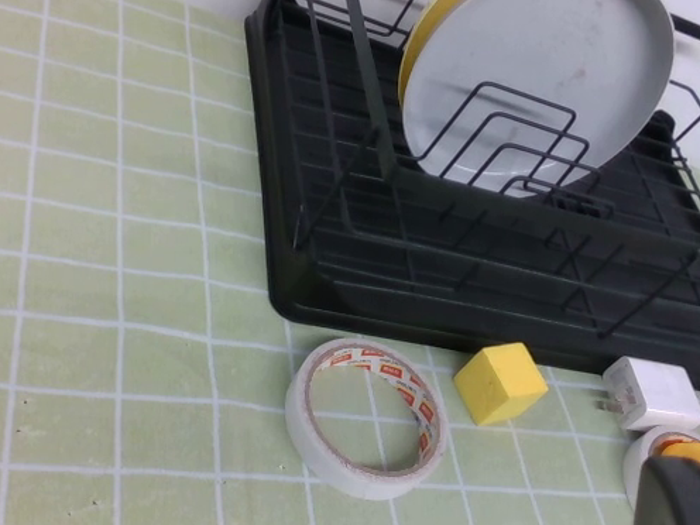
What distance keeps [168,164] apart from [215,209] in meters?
0.044

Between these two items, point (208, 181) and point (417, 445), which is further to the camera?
point (208, 181)

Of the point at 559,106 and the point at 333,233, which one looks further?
the point at 559,106

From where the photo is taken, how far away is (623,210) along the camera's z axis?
744 mm

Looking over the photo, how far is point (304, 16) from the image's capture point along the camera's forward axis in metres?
0.696

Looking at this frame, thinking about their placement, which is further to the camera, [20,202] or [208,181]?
[208,181]

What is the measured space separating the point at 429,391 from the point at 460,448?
41mm

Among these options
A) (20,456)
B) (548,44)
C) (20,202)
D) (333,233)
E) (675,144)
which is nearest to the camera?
(20,456)

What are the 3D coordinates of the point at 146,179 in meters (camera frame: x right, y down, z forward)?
(-0.128, -0.052, 0.546)

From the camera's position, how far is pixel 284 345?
0.505 meters

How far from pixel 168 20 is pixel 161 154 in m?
0.150

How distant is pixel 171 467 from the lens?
42.3 centimetres

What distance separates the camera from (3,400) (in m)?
0.411

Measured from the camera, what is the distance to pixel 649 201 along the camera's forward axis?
77.1cm

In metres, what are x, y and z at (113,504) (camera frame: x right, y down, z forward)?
(-0.110, 0.113, 0.399)

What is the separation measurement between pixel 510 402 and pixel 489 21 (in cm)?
26.1

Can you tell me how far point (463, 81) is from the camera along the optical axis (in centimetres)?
61.6

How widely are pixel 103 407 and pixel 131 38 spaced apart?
311 mm

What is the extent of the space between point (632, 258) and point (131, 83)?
410mm

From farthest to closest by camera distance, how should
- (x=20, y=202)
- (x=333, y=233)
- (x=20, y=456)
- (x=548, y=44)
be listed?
(x=548, y=44), (x=333, y=233), (x=20, y=202), (x=20, y=456)

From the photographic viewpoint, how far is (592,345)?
1.917 feet

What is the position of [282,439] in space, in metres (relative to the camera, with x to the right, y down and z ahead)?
(-0.036, 0.097, 0.461)

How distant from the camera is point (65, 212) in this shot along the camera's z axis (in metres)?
0.501
